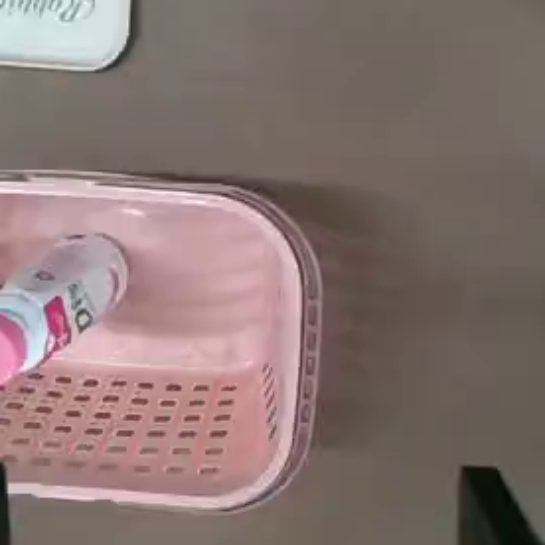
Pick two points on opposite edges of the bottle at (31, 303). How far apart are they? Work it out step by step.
Physical size ≈ 5.1 cm
Opposite edges: (12, 279), (64, 345)
Size in pixels = √((64 - 12)² + (345 - 279)²) = 84 px
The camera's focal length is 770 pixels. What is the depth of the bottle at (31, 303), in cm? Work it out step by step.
Distance from the camera = focal length × physical size / size in pixels = 770 × 5.1 / 84 = 46.7 cm
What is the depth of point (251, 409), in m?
0.56
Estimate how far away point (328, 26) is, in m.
0.58
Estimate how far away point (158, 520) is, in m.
0.65
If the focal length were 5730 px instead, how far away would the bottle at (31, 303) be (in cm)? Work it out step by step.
Distance from the camera = focal length × physical size / size in pixels = 5730 × 5.1 / 84 = 347.9 cm
